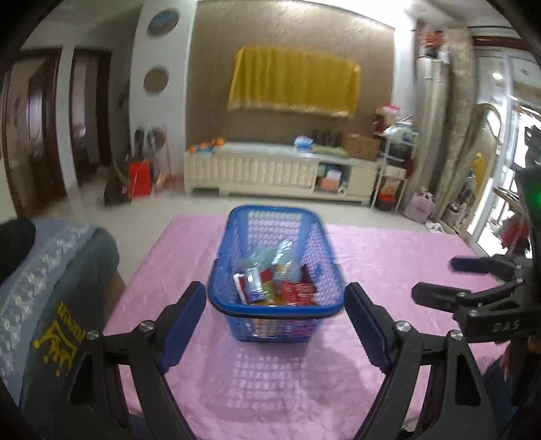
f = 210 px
Order the spot at pixel (269, 294) and the spot at pixel (380, 191) by distance to the camera: which is closest?
the spot at pixel (269, 294)
Order the spot at pixel (355, 109) and the spot at pixel (202, 378) by distance to the camera: which is closest?
the spot at pixel (202, 378)
Order the spot at pixel (306, 100) and the spot at pixel (104, 147) by distance to the camera: which is closest?
the spot at pixel (306, 100)
Compute the depth of the spot at pixel (318, 175) in camera coordinates.
around 1.73m
Please compute the straight-line distance between the spot at pixel (269, 294) and the spot at pixel (380, 191).
around 1.74m
